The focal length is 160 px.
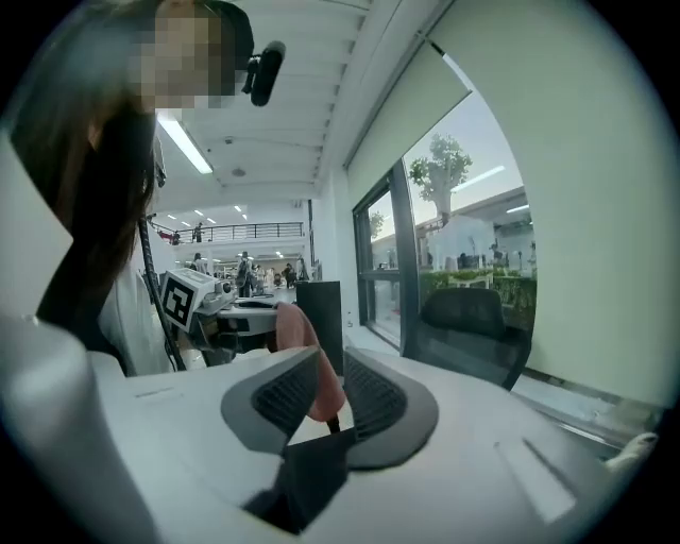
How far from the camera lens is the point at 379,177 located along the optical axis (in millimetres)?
1275

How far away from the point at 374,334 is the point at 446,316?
4.232ft

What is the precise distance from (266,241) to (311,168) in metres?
3.475

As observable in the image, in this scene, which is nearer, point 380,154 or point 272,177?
point 380,154

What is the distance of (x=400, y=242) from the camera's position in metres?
1.202

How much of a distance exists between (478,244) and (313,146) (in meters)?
2.369

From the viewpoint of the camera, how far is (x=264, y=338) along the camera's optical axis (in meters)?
0.216

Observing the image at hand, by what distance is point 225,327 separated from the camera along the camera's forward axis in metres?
0.191

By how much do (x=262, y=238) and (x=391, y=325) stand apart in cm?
506.9

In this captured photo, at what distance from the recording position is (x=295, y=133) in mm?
1694

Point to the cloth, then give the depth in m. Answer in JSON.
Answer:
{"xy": [298, 328], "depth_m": 0.205}

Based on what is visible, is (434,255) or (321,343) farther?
(321,343)

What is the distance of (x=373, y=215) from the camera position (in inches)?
66.83

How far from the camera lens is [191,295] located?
166 millimetres

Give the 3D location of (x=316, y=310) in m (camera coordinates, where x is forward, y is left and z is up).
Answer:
(1.391, 0.176, -0.381)

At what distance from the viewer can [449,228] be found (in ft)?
2.607

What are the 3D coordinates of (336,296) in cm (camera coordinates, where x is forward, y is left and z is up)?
(143.9, -0.4, -26.3)
